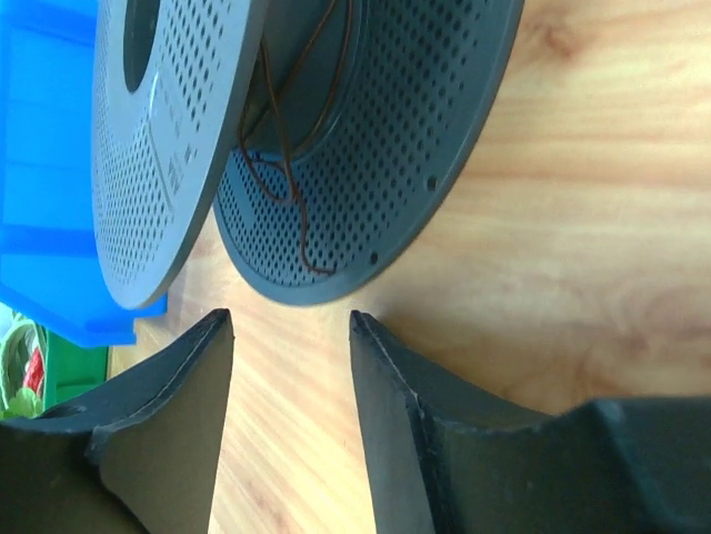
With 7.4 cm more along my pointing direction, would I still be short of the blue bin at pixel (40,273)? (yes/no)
Yes

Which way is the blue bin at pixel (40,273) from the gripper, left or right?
Left

